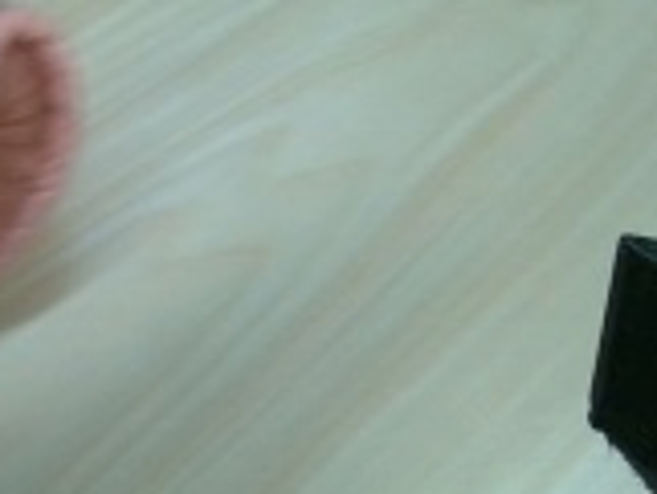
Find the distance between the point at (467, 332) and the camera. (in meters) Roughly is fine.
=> 0.23m
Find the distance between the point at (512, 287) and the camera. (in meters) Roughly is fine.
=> 0.24m
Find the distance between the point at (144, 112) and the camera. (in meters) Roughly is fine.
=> 0.23m
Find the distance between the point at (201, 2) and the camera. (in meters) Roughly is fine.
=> 0.25m
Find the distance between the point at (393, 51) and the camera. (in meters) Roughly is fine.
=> 0.26m
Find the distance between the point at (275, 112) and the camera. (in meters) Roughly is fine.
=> 0.24m
